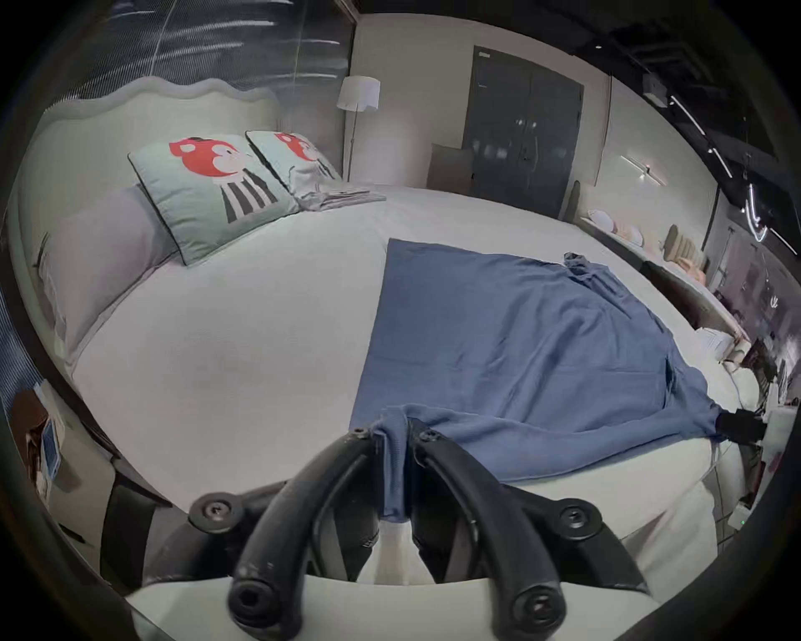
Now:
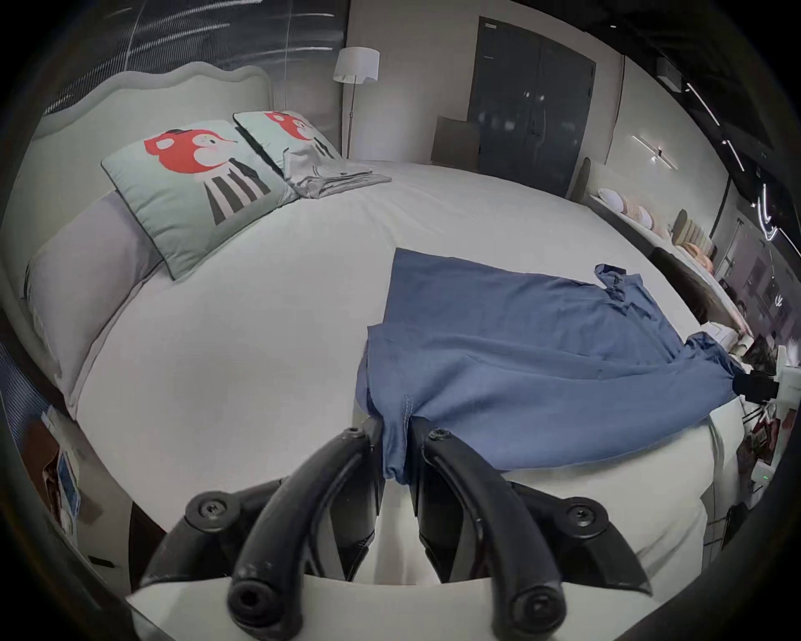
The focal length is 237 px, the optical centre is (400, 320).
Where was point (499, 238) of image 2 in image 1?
[481, 245]
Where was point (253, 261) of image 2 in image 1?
[259, 255]
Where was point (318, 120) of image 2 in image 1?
[321, 145]
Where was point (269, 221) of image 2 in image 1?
[275, 227]
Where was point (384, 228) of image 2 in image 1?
[377, 235]
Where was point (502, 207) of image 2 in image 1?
[488, 223]
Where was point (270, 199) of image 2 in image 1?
[276, 208]
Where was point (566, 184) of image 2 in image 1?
[557, 208]
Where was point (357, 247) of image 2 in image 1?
[352, 247]
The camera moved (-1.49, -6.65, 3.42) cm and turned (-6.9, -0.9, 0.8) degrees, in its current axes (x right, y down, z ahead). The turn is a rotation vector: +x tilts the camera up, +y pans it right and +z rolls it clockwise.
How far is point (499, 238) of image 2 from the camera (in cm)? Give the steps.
In image 1: (481, 245)
Lens distortion: too large to triangulate
Depth ≈ 46.9 cm
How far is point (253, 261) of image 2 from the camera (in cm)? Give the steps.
In image 1: (259, 255)
Lens distortion: too large to triangulate
Depth ≈ 34.3 cm
